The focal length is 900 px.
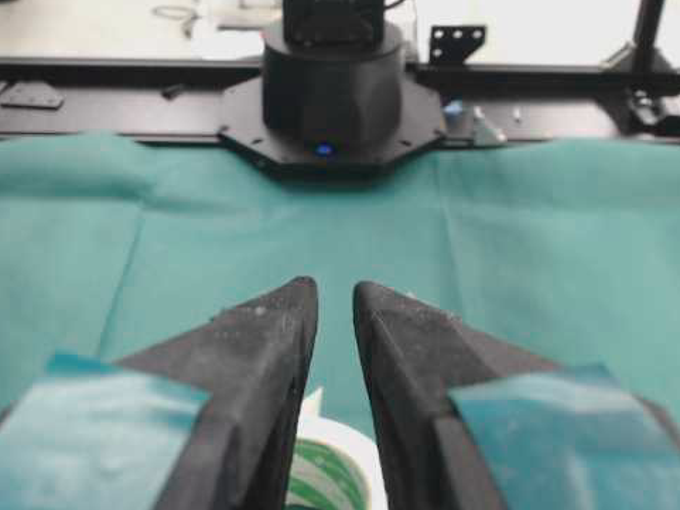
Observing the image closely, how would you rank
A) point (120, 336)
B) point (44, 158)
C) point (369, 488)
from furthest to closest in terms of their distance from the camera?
1. point (44, 158)
2. point (120, 336)
3. point (369, 488)

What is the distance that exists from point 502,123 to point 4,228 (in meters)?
0.46

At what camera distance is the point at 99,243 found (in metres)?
0.70

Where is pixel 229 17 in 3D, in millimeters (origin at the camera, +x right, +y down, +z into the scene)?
(-328, -708, 2672)

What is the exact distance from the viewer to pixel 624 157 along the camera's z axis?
773 mm

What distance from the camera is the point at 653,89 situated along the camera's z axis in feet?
3.05

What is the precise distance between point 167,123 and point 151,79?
0.318ft

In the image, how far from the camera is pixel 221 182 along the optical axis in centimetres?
75.7

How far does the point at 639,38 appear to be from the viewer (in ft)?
2.98

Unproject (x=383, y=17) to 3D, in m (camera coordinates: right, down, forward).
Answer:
(0.036, -0.196, 0.746)

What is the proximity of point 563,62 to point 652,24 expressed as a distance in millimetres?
110

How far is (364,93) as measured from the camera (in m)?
0.76

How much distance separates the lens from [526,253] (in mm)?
691

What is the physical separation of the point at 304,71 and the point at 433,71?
0.759 feet

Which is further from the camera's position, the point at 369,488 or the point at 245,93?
the point at 245,93

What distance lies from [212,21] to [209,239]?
210.4 centimetres

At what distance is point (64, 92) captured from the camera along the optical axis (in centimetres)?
92.7

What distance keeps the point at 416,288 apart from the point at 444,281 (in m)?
0.02

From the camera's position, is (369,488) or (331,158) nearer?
(369,488)

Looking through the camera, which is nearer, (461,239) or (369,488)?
(369,488)

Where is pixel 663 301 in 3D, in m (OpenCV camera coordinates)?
(0.231, 0.033, 0.650)

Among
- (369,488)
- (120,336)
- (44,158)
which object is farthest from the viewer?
(44,158)

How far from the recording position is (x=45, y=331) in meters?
0.62
